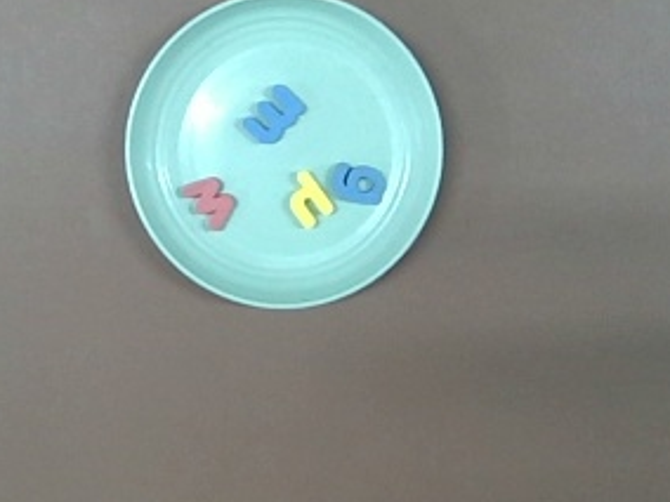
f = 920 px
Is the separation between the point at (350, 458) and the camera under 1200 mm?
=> Yes.
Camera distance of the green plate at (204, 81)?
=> 586 mm.
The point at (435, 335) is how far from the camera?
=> 626 mm.
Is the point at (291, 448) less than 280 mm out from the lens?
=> No.
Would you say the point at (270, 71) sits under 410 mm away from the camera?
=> No.
